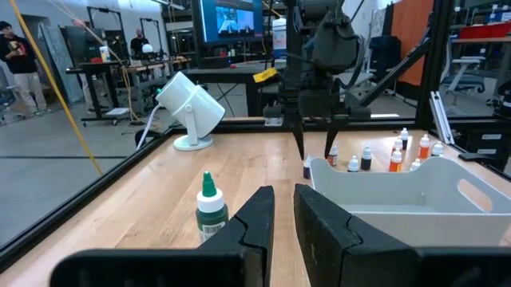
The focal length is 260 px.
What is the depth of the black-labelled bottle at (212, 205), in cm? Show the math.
True size ≈ 2.8 cm
Edge pixels: (197, 208), (224, 203)
Size in pixels = √((224 − 197)² + (208 − 203)²) = 27 px
Distance from the camera = focal length × true size / size in pixels = 260 × 2.8 / 27 = 27.0 cm
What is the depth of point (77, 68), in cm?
292.0
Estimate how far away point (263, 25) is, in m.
1.474
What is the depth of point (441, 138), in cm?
57.7
